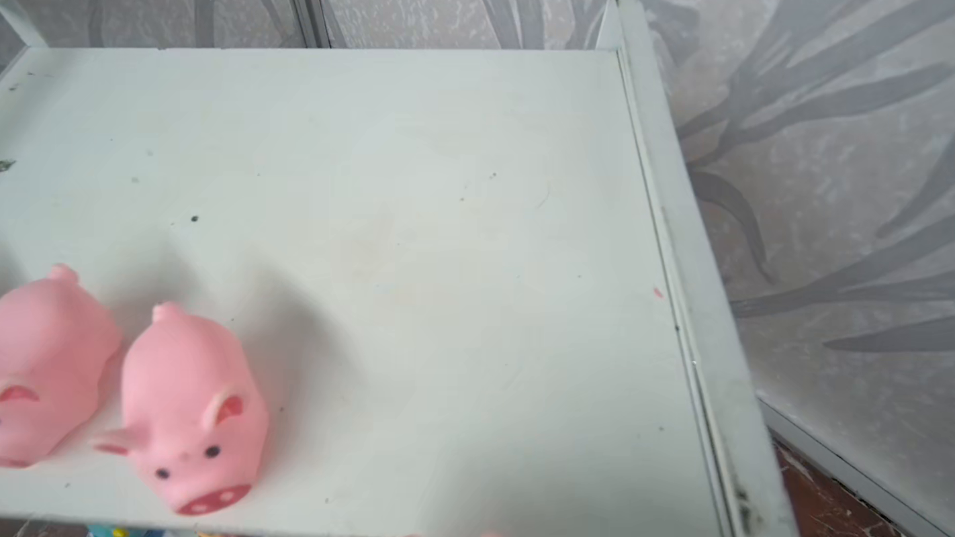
Q1. For my lab report, what is the width of the small rounded pink plastic pig at [193, 435]?
A1. 37 millimetres

Q2. what is distance of the small rounded pink plastic pig at [193, 435] to the camera
A2. 102 millimetres

